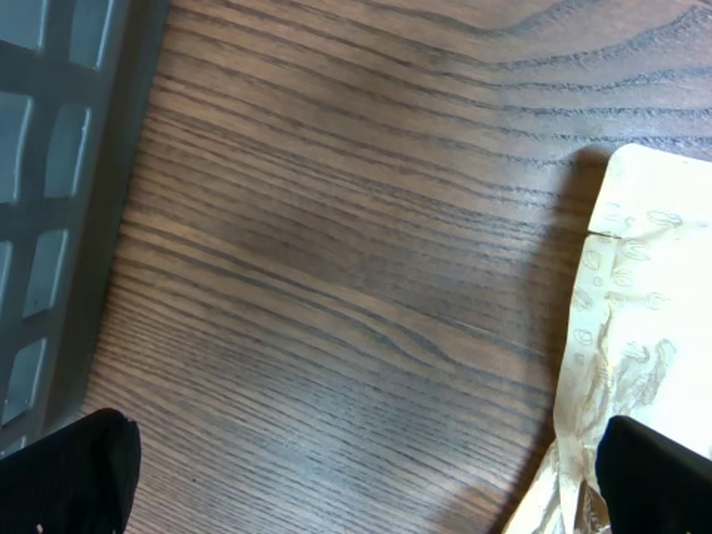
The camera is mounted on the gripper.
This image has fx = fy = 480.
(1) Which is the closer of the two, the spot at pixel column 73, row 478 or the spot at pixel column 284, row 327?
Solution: the spot at pixel column 73, row 478
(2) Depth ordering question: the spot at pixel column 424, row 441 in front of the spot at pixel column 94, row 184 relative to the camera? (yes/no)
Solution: no
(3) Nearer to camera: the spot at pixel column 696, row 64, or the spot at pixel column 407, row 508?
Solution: the spot at pixel column 696, row 64
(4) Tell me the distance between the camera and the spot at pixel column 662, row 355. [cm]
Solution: roughly 12.4 centimetres
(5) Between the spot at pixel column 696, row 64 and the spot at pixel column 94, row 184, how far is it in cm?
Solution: roughly 19.2 centimetres
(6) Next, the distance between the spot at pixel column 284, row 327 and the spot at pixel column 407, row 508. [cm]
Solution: roughly 8.7 centimetres
